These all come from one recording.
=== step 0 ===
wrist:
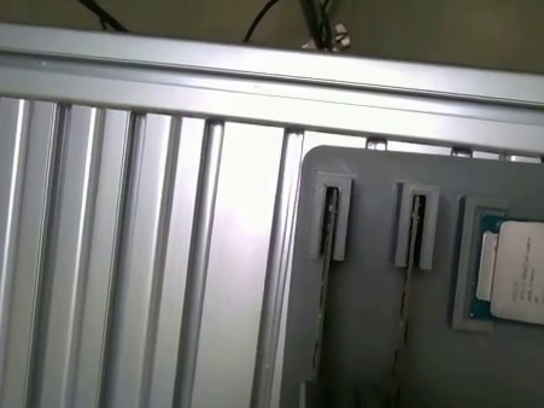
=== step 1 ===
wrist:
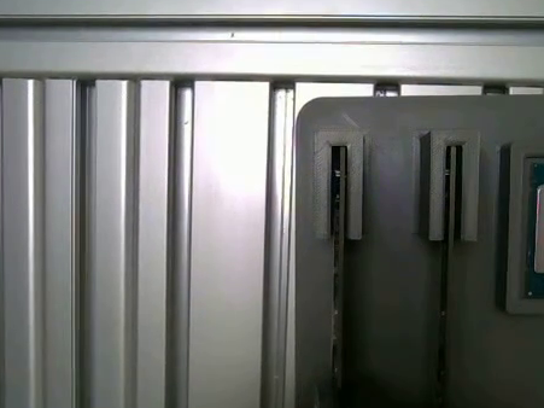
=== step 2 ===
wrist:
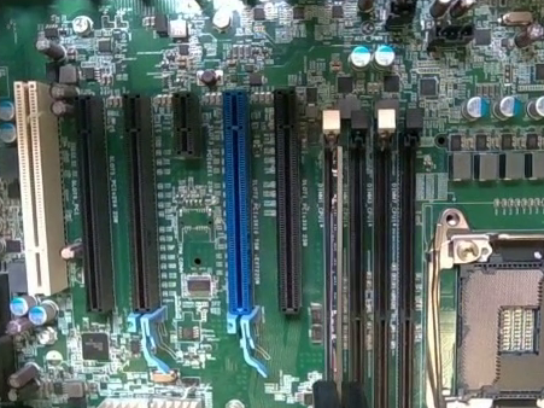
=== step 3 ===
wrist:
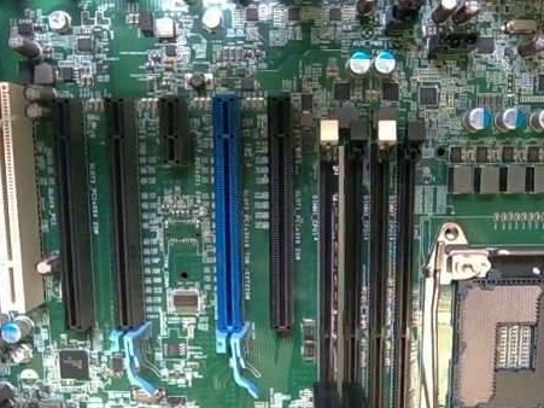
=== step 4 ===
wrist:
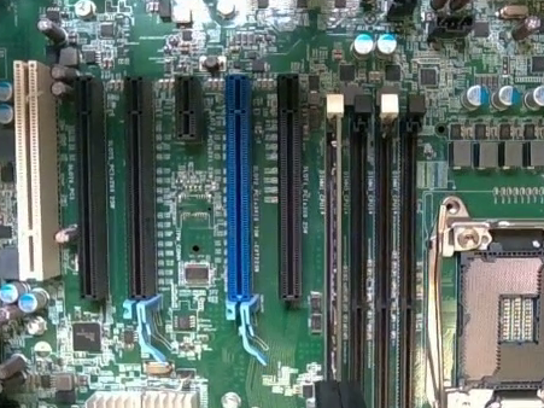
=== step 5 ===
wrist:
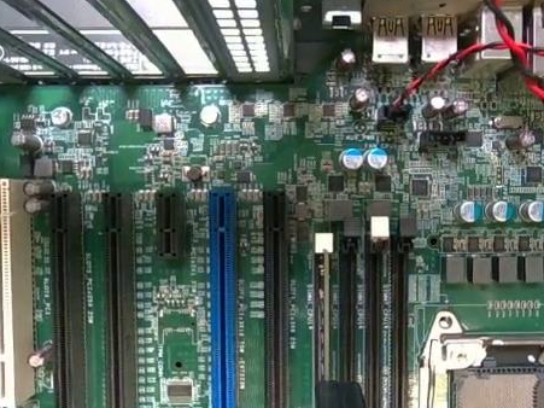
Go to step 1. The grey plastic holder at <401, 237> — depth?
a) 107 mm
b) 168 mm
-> b) 168 mm
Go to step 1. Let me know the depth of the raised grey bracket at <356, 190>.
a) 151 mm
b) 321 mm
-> a) 151 mm
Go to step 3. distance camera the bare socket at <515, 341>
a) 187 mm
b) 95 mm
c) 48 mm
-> a) 187 mm
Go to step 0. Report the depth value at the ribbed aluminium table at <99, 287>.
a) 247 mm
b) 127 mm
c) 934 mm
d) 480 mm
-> a) 247 mm
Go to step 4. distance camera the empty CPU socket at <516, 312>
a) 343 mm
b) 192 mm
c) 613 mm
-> b) 192 mm
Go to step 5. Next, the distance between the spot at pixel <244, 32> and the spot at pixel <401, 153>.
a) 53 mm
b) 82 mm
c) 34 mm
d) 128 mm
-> b) 82 mm
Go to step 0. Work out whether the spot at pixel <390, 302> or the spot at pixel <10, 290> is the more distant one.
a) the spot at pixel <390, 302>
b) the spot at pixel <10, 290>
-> b) the spot at pixel <10, 290>
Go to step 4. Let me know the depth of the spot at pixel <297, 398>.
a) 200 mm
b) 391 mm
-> a) 200 mm
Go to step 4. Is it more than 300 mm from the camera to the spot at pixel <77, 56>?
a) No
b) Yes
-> a) No
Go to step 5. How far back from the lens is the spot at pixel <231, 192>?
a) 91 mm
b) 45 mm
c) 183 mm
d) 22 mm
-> c) 183 mm
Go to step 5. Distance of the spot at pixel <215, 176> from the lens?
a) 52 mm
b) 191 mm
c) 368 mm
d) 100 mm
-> b) 191 mm
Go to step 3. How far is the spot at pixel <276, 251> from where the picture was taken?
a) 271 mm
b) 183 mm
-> b) 183 mm
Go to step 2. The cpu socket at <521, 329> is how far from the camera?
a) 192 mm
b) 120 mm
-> a) 192 mm
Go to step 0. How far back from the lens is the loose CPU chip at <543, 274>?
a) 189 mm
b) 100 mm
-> a) 189 mm
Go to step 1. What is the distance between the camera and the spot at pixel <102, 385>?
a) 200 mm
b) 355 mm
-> a) 200 mm
